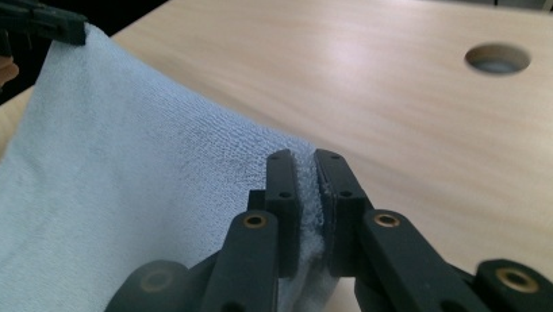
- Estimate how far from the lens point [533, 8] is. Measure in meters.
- 1.058 m.
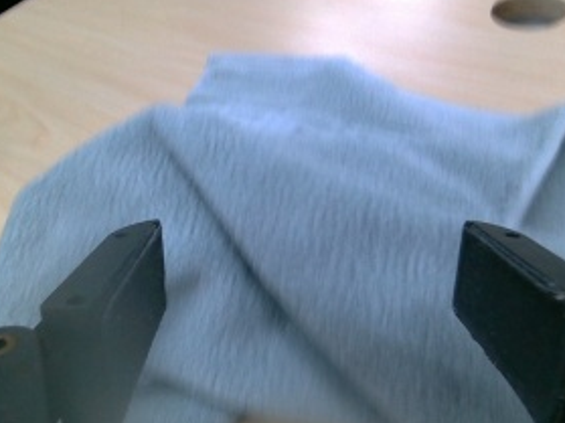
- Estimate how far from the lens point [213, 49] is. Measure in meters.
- 0.370 m.
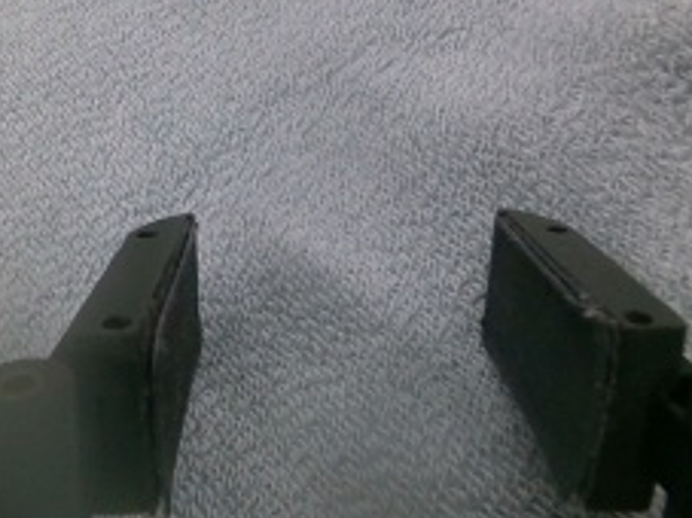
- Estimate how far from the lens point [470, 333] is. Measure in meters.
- 0.115 m.
